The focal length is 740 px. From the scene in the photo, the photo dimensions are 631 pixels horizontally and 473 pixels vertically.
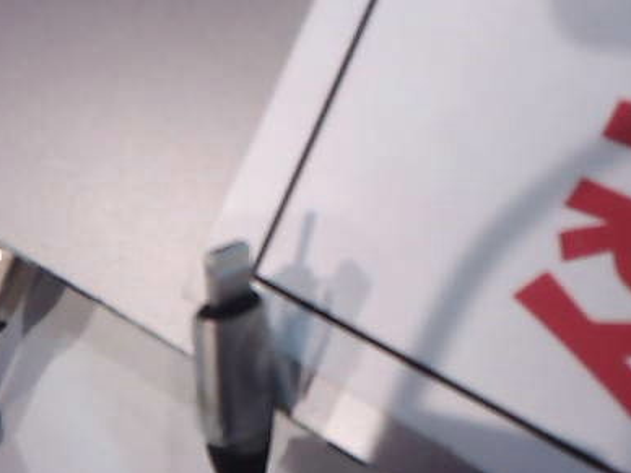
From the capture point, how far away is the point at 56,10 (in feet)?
0.403

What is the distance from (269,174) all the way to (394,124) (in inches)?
0.75

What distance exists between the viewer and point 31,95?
0.404ft

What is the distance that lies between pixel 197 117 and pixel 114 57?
0.064 feet

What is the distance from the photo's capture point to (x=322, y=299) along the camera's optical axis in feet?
0.318

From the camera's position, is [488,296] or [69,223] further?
[69,223]

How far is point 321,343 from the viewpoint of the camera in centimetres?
9.6

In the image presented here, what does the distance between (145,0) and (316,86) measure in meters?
0.034

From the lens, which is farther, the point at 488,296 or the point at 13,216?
the point at 13,216

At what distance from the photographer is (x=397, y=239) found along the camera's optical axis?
0.094 m

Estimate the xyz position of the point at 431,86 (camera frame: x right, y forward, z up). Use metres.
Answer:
(0.015, 0.094, 0.019)

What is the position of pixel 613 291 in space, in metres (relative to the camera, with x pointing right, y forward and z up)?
(0.033, 0.082, -0.006)

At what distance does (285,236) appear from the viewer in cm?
10.0

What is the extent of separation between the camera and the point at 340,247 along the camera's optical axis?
97 mm

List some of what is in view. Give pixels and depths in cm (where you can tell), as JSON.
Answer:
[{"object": "silver laptop", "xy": [75, 52], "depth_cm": 12.0}, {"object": "charging cable", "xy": [223, 363]}]

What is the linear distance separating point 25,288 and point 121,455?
35 millimetres

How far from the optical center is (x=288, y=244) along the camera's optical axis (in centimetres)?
10.0
